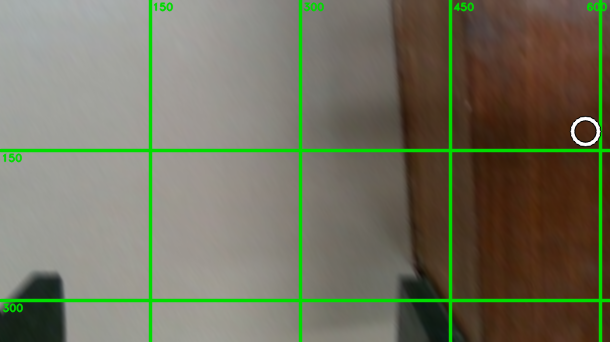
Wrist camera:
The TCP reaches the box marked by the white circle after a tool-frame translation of 8.9 in right, 0.7 in up and 8.7 in forward.
